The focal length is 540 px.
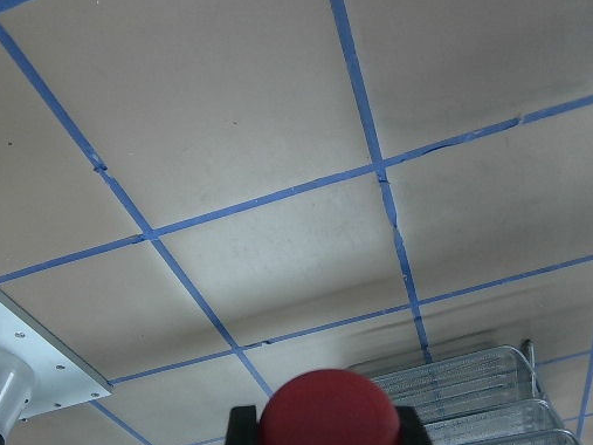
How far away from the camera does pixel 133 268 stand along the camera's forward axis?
583 mm

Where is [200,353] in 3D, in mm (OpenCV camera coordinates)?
(-127, 173, 712)

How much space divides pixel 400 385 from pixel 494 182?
1.228 feet

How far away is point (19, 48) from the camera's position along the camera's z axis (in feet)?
1.324

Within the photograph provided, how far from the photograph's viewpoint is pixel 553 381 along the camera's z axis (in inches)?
34.35

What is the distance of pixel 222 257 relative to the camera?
0.586 meters

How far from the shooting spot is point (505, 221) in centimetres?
59.6

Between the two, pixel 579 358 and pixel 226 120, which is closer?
pixel 226 120

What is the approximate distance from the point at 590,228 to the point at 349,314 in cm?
29.2

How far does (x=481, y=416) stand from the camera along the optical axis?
2.364 ft

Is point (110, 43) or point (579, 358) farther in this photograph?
point (579, 358)

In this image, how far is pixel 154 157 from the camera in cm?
48.6

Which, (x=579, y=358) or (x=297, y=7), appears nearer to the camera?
(x=297, y=7)

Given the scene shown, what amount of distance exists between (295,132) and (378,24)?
0.114 m

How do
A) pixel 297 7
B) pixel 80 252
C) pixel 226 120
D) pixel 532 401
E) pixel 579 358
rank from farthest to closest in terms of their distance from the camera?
pixel 579 358
pixel 532 401
pixel 80 252
pixel 226 120
pixel 297 7

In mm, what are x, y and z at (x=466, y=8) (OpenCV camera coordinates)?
(129, -162, 423)

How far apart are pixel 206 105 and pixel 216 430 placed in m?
0.608

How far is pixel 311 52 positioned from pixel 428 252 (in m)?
0.284

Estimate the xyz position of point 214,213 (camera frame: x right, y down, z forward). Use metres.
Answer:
(-0.082, -0.009, 0.540)

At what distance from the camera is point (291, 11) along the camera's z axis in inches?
16.09

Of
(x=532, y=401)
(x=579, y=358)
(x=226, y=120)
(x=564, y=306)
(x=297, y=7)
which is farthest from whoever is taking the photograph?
(x=579, y=358)

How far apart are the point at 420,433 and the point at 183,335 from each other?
1.895 feet

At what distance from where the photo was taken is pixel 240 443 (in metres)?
0.132
